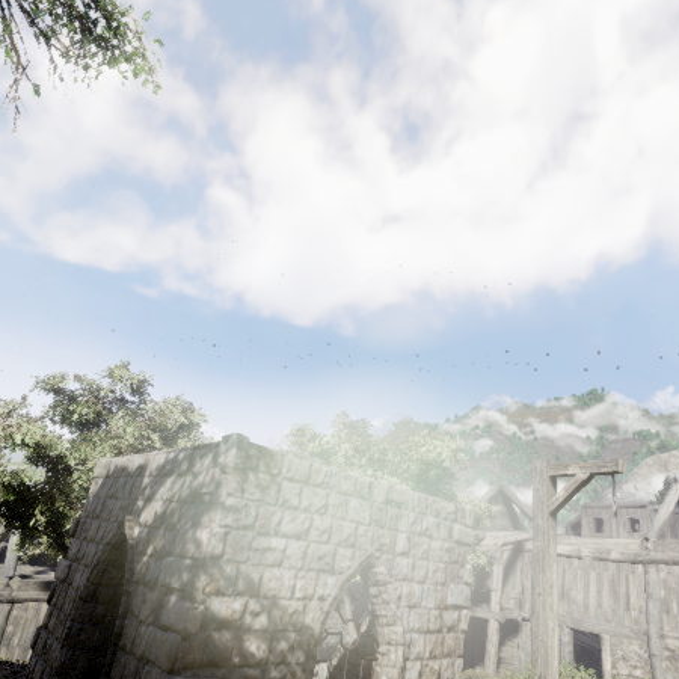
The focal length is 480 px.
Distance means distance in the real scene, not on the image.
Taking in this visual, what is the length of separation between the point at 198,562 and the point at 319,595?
2.04m

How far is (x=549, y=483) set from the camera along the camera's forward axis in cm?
776

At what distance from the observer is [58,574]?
1026cm

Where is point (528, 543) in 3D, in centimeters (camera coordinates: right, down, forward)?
(805, 873, 1939)

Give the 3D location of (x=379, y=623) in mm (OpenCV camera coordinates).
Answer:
(725, 5014, 8218)

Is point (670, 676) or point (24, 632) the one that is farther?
point (24, 632)

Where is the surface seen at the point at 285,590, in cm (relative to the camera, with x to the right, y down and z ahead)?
(-76, 372, 705)

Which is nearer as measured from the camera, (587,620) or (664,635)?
(664,635)

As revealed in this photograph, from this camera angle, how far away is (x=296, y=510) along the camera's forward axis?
7484 mm

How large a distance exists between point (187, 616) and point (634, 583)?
16.8 meters

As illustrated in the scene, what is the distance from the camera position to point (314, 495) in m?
7.76

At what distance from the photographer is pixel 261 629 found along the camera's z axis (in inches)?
263

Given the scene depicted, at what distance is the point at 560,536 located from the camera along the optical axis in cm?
1872

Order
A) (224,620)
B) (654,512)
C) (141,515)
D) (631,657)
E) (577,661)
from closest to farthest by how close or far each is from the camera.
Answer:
(224,620) → (141,515) → (631,657) → (577,661) → (654,512)

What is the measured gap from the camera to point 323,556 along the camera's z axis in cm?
761

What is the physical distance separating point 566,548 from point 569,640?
322 cm

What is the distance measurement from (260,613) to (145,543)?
2.40 meters

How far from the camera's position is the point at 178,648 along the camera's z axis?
19.9 ft

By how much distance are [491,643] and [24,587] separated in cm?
1884

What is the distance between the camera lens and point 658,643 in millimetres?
14637

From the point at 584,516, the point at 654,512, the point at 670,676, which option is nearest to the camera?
the point at 670,676

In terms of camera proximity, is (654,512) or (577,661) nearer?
(577,661)

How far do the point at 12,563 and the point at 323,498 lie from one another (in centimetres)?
2054
